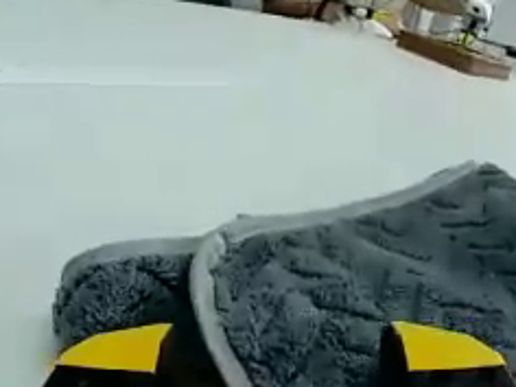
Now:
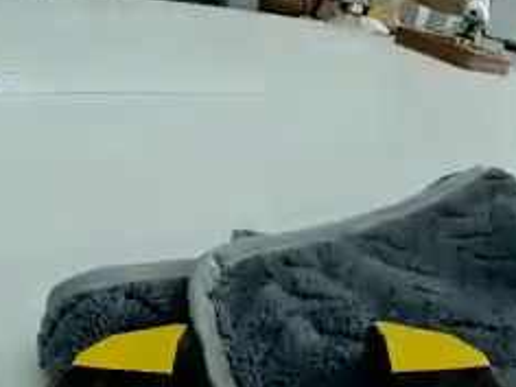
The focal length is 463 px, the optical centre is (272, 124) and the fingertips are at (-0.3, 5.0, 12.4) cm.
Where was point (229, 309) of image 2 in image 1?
[230, 284]
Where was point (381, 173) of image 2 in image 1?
[377, 167]
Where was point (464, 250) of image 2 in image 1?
[457, 239]
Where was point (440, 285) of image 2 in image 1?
[432, 269]
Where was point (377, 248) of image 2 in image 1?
[373, 233]
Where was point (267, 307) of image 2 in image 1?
[269, 281]
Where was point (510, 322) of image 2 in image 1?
[499, 306]
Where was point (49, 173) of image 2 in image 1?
[59, 159]
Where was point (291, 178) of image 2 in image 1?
[292, 168]
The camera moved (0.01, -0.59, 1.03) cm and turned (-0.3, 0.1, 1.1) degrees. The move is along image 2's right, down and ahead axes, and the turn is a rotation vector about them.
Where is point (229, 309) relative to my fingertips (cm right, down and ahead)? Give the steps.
Same point in image 1: (230, 284)
Lens distortion: too large to triangulate
Depth ≈ 12.9 cm
Right of the camera ≈ -1.3 cm
Down from the camera ≈ 5.5 cm
From the fingertips = (right, down, depth) - fingertips = (-1.3, 5.5, 12.9) - (-0.3, 5.0, 12.4) = (-1.0, 0.5, 0.5) cm
Would closing now pinch that exact spot? yes
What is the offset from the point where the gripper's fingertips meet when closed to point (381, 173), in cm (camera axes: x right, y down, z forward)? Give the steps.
Same point in image 1: (377, 167)
Lens distortion: small
Without the rotation = (377, 167) rotated by (0.3, -0.1, -1.1) degrees = (377, 163)
Parallax in y = 163 - 173 = -10 px
Pixels from centre = 163 - 124 = 39 px
Depth = (focal length × move down - pixels from centre × move ahead) / parallax = (463 × (-0.59) - 39 × 1.03) / (-10) = (-273.17 - 40.17) / (-10) = -313.34 / (-10) = 31.3 cm
Right of the camera ≈ 7.6 cm
Down from the camera ≈ 3.4 cm
From the fingertips = (right, down, depth) - fingertips = (7.6, 3.4, 31.3) - (-0.3, 5.0, 12.4) = (7.9, -1.6, 18.9) cm
Would closing now pinch that exact spot? no
